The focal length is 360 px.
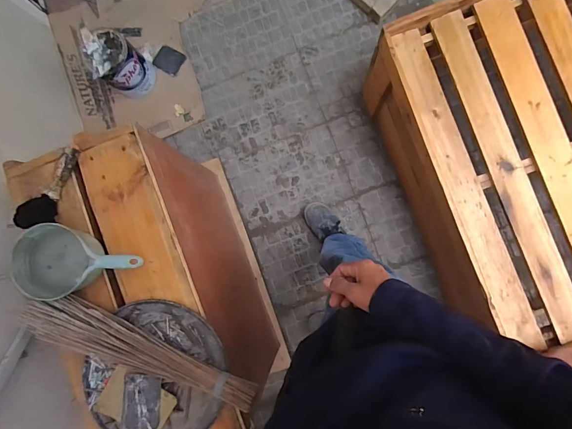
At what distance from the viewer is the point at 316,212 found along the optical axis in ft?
4.108

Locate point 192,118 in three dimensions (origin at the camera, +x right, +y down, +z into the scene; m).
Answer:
(-0.350, -0.359, 1.387)

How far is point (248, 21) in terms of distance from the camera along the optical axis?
1.393m

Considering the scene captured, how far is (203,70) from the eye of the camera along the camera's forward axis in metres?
1.402

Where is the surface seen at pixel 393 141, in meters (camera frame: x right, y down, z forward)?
(0.369, -0.249, 1.221)

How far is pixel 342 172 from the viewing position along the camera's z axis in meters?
1.339

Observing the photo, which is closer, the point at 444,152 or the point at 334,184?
the point at 444,152

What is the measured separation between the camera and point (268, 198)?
1359 millimetres

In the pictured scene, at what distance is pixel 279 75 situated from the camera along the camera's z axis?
1.372 metres

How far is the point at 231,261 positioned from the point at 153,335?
0.378m

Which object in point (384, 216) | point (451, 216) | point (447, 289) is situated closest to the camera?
point (451, 216)

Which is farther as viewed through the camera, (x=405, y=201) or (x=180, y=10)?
(x=180, y=10)

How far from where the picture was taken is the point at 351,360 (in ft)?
1.217

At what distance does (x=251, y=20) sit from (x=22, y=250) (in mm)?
1127

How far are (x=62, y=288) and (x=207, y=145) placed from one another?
2.639 ft

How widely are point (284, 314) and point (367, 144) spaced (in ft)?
2.295

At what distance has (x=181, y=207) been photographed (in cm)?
84.2

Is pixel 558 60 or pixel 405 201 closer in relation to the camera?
pixel 558 60

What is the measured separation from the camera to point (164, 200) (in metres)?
0.768

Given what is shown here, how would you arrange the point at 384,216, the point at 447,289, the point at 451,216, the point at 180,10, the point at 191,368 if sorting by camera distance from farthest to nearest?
the point at 180,10 → the point at 384,216 → the point at 447,289 → the point at 451,216 → the point at 191,368

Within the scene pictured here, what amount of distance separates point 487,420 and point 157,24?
5.197ft

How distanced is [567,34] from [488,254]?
0.596 metres

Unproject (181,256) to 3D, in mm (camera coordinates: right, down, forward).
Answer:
(-214, 87, 750)
